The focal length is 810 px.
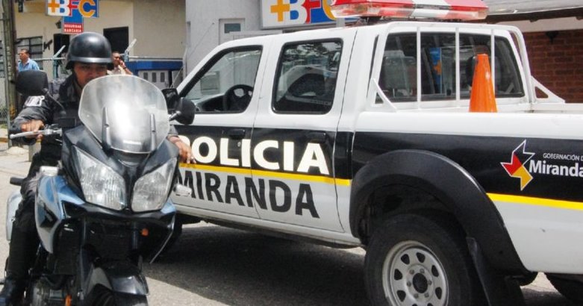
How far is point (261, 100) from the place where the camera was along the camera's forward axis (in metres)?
5.92

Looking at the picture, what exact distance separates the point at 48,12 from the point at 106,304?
1398 centimetres

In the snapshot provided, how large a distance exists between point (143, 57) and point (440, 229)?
44.2 ft

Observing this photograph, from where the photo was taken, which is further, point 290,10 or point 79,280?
point 290,10

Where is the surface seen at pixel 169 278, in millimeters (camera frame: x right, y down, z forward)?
(-986, 1013, 6547)

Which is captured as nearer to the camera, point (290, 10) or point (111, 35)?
point (290, 10)

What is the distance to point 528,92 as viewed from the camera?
6328mm

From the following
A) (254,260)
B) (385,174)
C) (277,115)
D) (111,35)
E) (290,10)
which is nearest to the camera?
(385,174)

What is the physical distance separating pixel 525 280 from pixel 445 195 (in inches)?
28.9

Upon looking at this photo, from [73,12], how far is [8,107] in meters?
2.51

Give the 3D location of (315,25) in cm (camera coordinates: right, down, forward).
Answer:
(43, -232, 1472)

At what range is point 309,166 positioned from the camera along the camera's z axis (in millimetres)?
5336

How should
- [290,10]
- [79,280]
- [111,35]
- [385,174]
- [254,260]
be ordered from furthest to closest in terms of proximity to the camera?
[111,35] → [290,10] → [254,260] → [385,174] → [79,280]

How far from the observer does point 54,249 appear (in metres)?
3.66

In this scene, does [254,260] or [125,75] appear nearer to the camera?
[125,75]

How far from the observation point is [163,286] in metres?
6.30

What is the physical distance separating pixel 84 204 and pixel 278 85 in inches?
107

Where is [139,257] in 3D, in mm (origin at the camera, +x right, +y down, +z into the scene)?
(-697, 476, 3719)

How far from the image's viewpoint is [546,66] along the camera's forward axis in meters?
11.4

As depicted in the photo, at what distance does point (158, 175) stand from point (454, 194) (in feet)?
5.71

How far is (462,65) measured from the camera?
590 cm

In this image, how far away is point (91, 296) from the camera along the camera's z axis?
3.48m

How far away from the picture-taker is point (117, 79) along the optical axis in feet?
12.2
